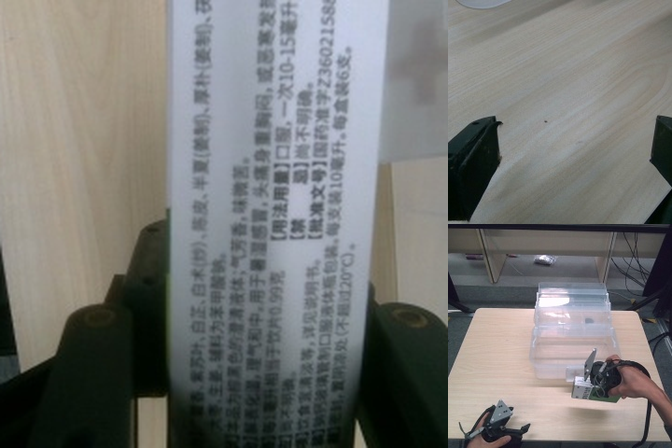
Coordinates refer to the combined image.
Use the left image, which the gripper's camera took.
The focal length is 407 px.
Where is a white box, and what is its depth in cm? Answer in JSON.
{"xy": [277, 215], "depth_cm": 6.2}
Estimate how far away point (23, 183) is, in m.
0.221
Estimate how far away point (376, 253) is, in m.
0.236
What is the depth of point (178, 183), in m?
0.062
